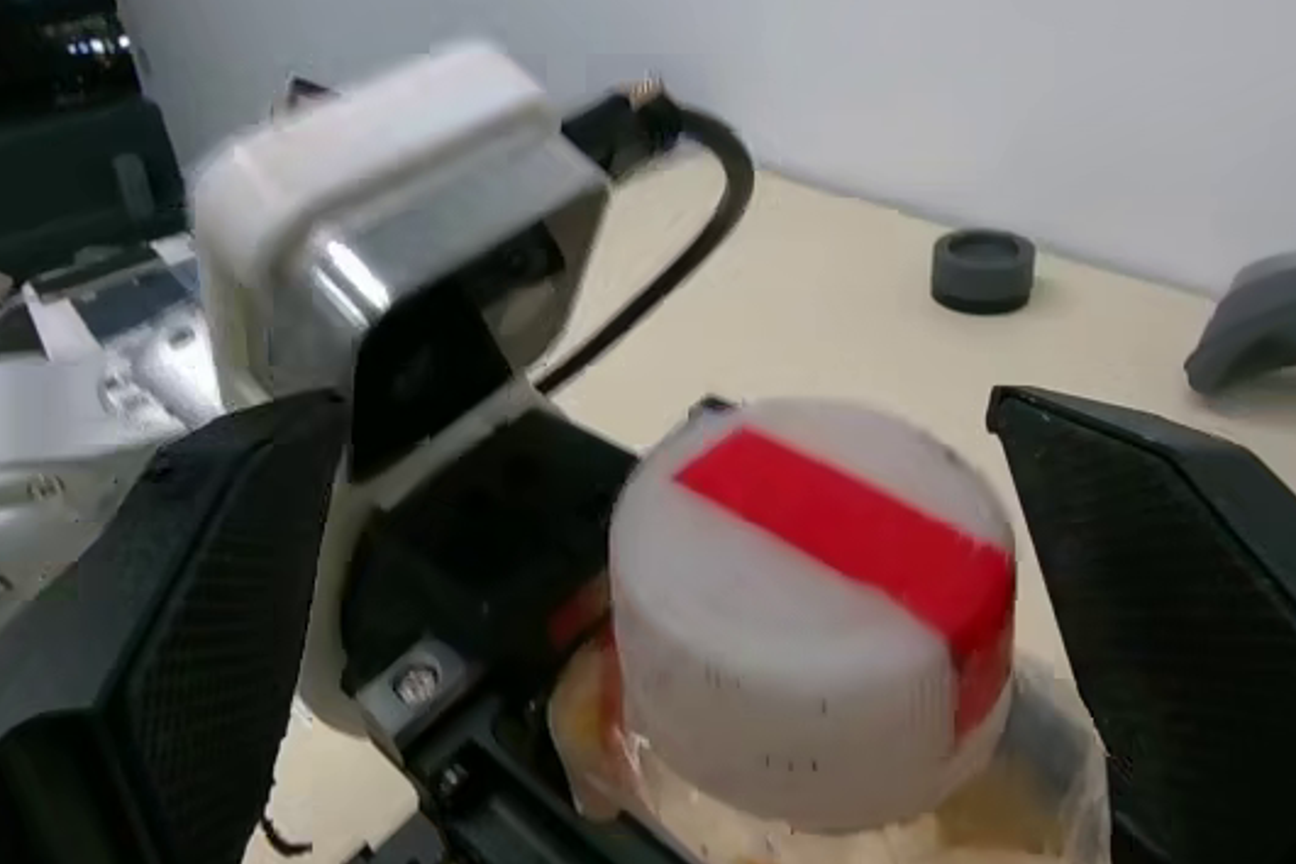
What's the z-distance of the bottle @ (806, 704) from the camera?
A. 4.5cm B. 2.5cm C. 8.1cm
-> C
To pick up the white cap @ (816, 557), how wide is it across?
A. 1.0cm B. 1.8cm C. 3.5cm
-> C
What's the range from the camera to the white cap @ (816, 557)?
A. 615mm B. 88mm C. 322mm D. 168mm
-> B
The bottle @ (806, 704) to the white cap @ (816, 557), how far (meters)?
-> 0.013m.
